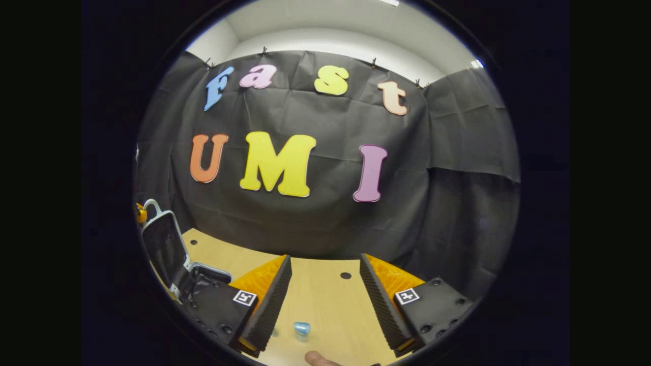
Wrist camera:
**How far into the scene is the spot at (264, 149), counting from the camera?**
roughly 713 millimetres

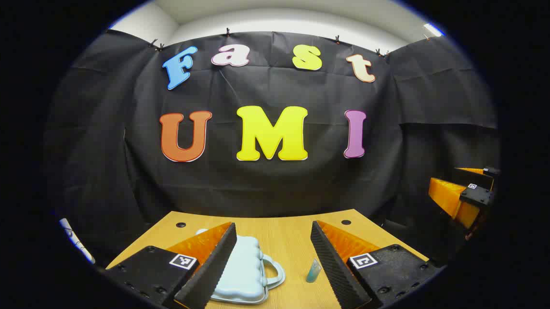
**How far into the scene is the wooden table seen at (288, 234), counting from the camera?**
roughly 560 millimetres

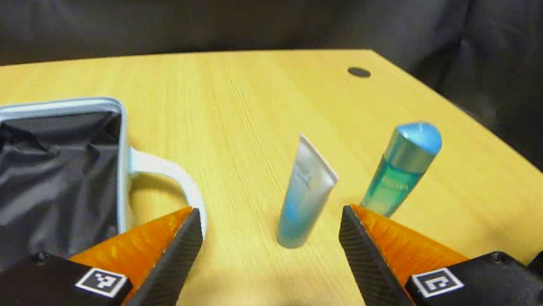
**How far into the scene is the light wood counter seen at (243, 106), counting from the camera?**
roughly 420 millimetres

